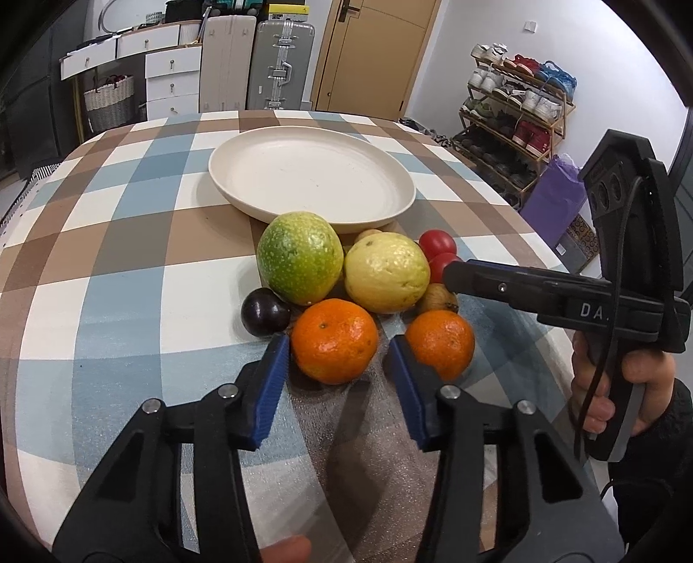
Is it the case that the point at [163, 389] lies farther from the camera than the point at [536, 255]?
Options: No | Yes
No
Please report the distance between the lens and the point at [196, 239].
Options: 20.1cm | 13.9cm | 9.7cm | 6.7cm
20.1cm
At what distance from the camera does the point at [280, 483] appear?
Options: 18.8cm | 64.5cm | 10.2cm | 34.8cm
10.2cm
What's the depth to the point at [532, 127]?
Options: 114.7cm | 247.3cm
114.7cm
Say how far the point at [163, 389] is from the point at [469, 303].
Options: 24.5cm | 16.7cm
24.5cm
